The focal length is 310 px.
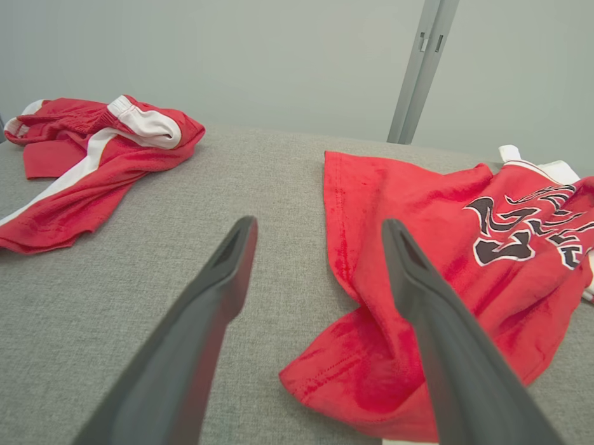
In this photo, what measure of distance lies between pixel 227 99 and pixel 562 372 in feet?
2.429

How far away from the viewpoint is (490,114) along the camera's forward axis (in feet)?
2.451

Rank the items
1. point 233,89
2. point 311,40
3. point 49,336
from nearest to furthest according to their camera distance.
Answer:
point 49,336
point 311,40
point 233,89

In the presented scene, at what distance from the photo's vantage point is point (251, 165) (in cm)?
34.3

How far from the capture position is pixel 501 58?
668 millimetres

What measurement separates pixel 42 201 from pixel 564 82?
39.70 inches

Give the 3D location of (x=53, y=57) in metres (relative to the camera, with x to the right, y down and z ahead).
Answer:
(-0.535, -0.363, 0.669)

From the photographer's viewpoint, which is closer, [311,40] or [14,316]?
[14,316]

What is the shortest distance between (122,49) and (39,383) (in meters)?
0.717

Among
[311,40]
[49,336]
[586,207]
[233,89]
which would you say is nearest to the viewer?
[49,336]

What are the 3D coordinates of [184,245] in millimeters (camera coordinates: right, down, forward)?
(-85, 17, 242)

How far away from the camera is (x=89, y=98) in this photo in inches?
28.44

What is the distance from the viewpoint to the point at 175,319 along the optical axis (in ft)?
0.223

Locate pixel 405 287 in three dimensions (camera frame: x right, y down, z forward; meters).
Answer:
(0.029, 0.017, 0.082)

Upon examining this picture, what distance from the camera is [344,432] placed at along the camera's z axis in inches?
6.36

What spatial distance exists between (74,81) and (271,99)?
449 mm

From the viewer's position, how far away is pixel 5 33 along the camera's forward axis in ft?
2.093

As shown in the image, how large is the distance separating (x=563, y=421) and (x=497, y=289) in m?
0.082

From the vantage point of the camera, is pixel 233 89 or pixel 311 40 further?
pixel 233 89

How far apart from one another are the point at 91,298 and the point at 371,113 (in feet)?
2.304

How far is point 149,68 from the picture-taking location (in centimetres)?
68.5

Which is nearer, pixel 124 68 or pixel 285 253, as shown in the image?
pixel 285 253

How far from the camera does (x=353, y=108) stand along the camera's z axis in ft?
2.418
